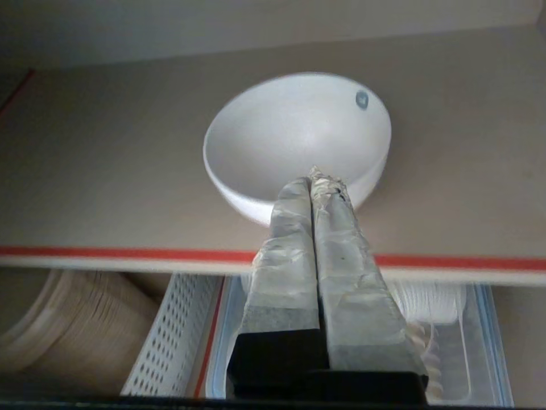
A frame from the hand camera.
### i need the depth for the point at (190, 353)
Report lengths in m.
About 0.600 m.

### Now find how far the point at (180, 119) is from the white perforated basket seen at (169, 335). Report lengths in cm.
About 32.5 cm.

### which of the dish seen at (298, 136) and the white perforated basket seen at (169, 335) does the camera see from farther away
The white perforated basket.

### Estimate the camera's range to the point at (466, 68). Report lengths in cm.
About 33.4 cm.

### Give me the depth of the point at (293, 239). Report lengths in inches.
About 3.9 in.

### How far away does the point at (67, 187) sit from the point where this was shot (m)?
About 0.327 m.

